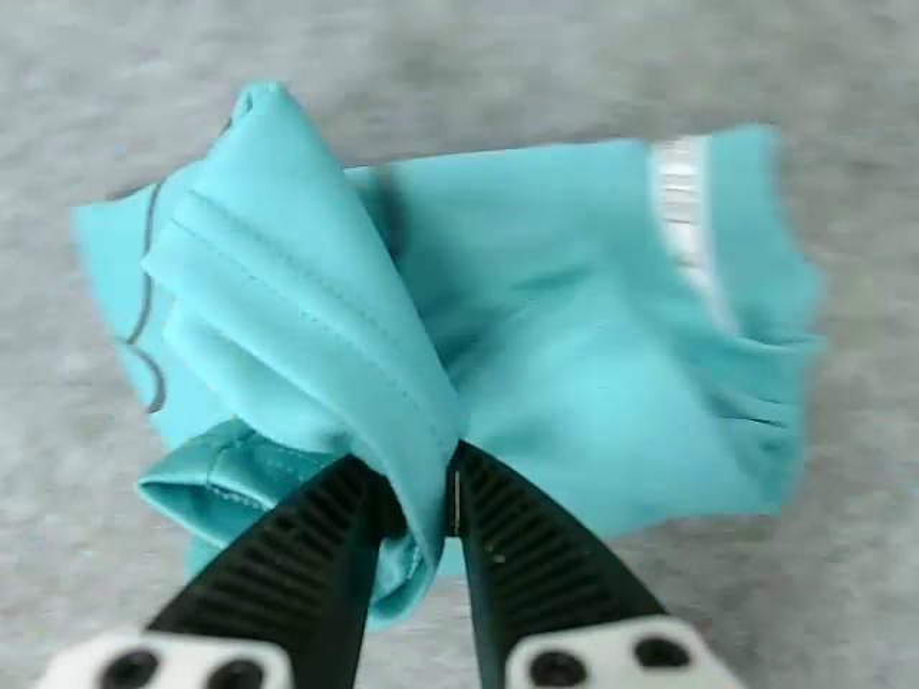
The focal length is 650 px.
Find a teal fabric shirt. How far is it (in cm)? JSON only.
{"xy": [582, 309], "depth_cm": 17.3}
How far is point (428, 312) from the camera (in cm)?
17.8
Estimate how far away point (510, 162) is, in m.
0.168
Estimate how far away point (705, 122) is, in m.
0.180
